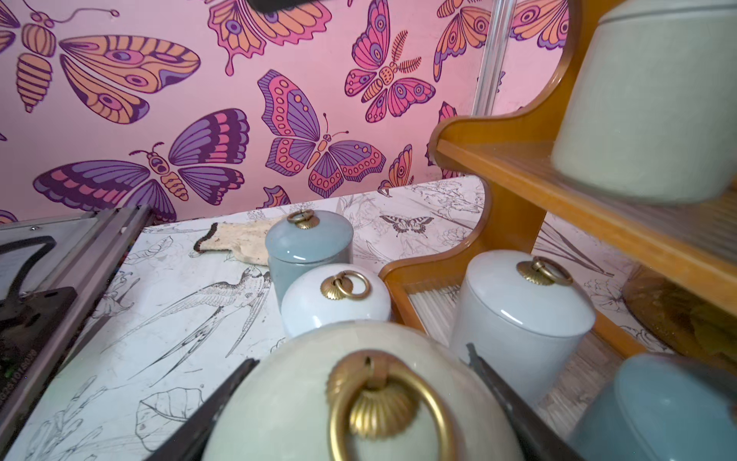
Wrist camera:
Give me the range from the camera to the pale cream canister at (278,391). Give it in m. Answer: around 0.068 m
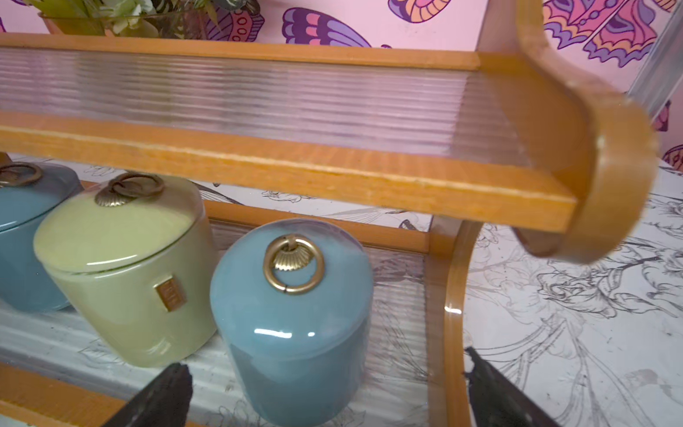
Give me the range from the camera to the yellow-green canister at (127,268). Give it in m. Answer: around 0.137 m
